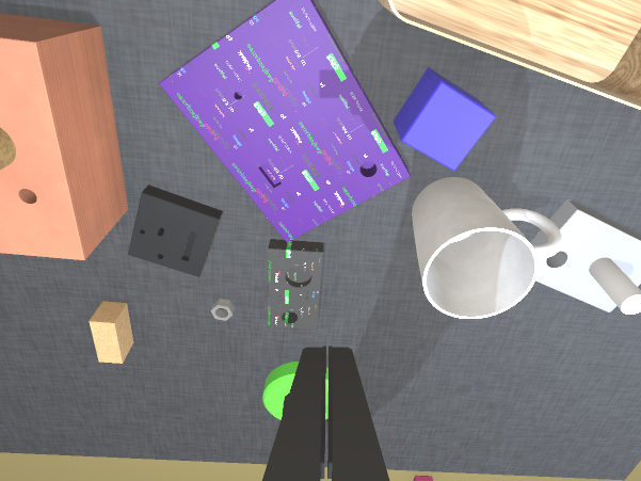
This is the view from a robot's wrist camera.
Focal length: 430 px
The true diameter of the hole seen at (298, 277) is 25mm.
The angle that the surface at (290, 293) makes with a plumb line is 90°.
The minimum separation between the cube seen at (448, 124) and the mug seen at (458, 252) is 24mm.
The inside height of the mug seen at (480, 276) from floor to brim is 91mm.
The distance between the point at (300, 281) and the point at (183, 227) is 117mm.
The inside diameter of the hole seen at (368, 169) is 14mm.
